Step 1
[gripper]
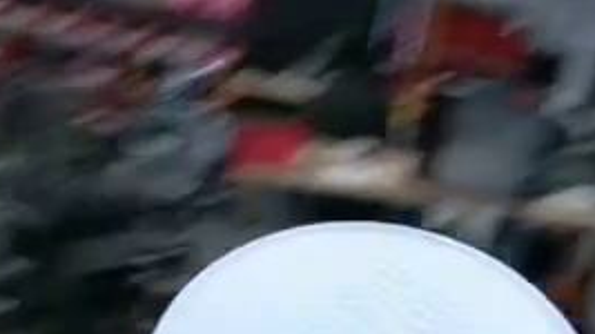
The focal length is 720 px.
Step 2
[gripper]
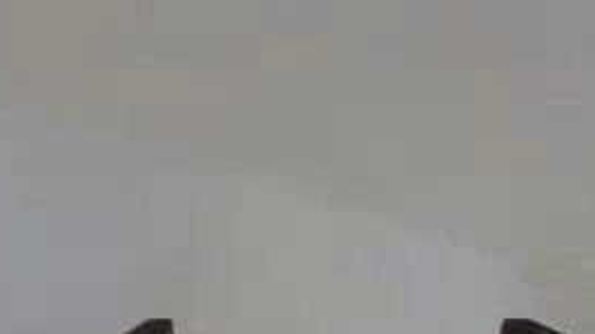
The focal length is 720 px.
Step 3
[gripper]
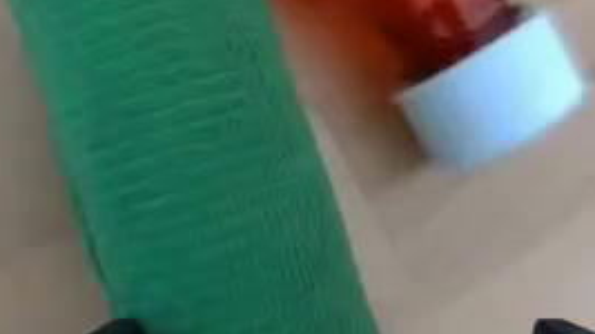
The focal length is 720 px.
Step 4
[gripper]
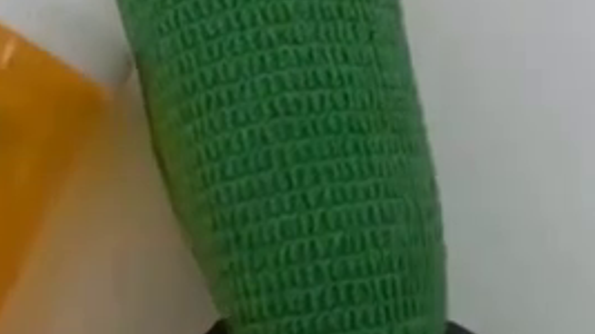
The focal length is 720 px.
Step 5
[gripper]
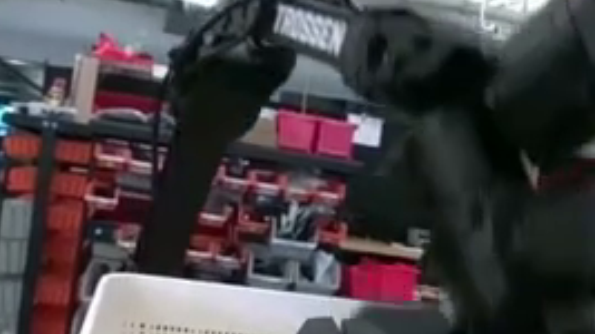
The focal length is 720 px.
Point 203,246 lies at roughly 2.20 m from the camera.
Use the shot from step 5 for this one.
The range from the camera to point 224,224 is 2.21 m.
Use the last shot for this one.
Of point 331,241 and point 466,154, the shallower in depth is point 466,154.
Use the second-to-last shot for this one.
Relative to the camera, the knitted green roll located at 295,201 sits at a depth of 0.08 m.
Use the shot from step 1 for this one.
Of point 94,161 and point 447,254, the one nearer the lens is point 447,254.
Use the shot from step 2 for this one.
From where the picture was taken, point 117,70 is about 0.26 m away.
